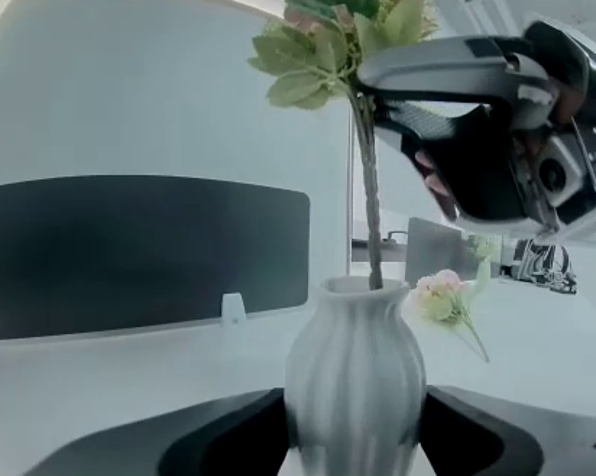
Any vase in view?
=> yes
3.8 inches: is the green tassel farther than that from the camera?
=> no green tassel in this image
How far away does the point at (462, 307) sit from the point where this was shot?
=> approx. 12.9 inches
